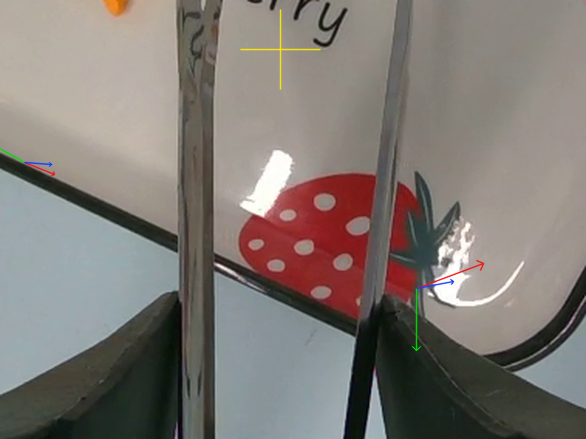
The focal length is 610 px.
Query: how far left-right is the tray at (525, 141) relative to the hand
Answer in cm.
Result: right: 9.0
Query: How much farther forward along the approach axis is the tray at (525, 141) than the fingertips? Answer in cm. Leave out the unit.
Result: 8.6
